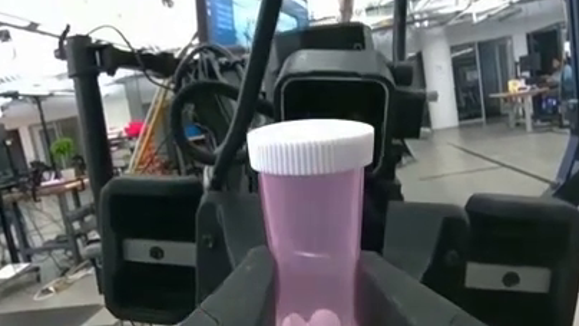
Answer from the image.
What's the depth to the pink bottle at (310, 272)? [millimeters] 97 mm
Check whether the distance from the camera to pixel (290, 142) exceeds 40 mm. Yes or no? yes
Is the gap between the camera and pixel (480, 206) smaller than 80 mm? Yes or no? no
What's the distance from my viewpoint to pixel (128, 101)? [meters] 4.959 m
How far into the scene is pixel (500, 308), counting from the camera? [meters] 0.175 m
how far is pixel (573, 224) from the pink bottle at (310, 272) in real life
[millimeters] 118 mm
